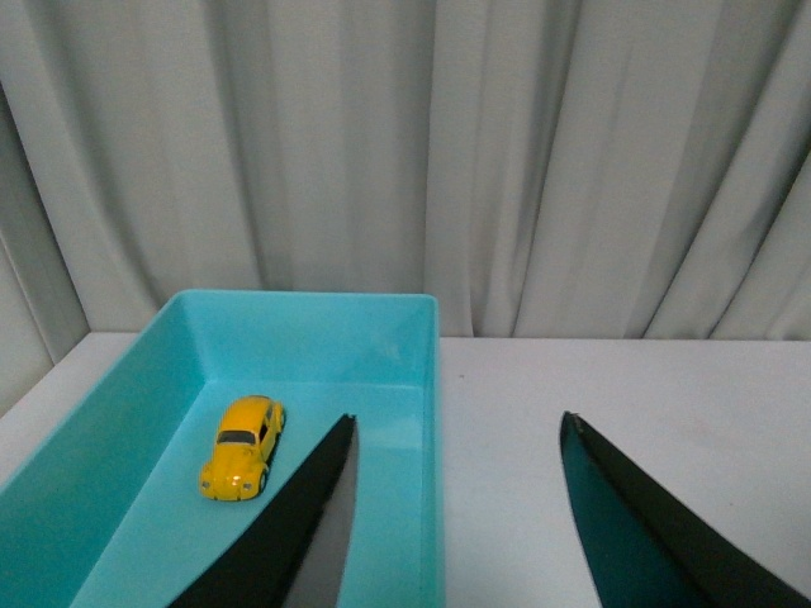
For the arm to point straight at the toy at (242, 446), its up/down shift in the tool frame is 21.8 cm down.
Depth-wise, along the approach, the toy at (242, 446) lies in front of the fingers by 21.0 cm.
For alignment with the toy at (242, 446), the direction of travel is left.
